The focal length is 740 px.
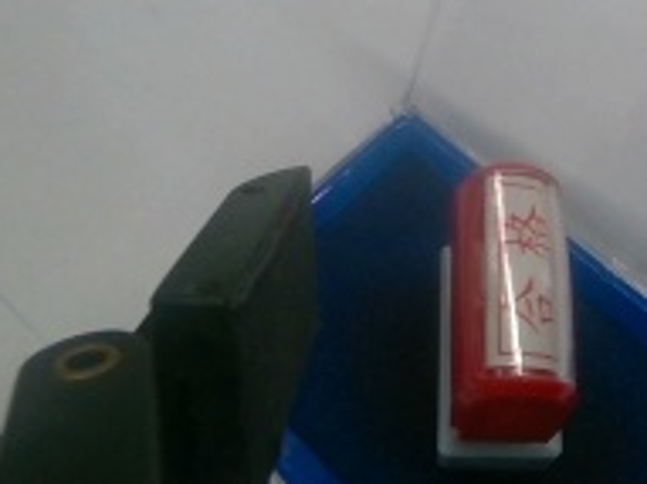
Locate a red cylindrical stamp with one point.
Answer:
(509,286)

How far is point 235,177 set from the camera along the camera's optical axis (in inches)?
8.09

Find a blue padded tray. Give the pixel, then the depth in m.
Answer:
[381,336], 0.166 m

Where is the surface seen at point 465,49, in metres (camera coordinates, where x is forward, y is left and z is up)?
(0.213, -0.042, 0.058)

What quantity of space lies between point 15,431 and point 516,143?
0.158 m

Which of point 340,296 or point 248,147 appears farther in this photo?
point 248,147

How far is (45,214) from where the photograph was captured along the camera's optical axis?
20.9cm

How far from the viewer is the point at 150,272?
0.198m

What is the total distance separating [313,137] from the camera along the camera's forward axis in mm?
208

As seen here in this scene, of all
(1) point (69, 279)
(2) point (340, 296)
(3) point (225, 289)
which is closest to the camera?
(3) point (225, 289)

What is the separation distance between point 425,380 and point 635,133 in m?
0.094

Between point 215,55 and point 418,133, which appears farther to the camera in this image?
point 215,55

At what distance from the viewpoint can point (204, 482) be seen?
8.2cm

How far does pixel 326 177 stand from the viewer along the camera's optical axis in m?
0.183

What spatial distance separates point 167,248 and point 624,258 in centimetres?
11.8

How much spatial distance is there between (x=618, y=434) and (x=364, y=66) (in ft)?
0.405

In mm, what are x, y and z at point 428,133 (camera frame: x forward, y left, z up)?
(183, -27, 27)

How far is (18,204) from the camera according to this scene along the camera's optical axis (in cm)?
21.1

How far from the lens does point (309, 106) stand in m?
0.212
